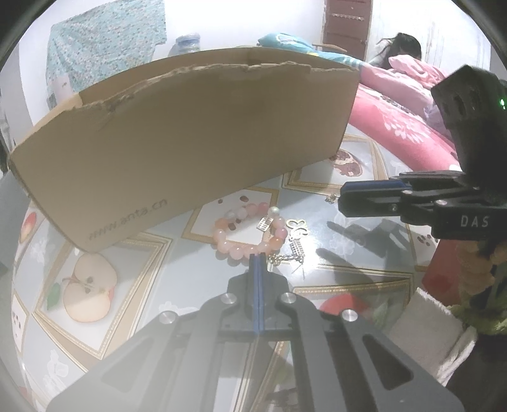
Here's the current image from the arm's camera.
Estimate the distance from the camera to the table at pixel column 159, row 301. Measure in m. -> 0.109 metres
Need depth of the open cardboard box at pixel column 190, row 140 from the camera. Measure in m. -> 0.112 metres
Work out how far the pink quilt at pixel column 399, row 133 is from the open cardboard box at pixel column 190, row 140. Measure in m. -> 0.334 metres
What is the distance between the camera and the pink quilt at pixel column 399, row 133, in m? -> 0.245 metres
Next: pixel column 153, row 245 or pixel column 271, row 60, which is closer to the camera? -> Pixel column 153, row 245
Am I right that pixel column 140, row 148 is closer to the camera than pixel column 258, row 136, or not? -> Yes
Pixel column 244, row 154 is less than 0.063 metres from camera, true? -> No
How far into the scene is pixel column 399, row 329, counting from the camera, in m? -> 0.097 metres
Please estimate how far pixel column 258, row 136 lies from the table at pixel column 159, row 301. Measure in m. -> 0.139 metres
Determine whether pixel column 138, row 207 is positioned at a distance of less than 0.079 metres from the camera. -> No
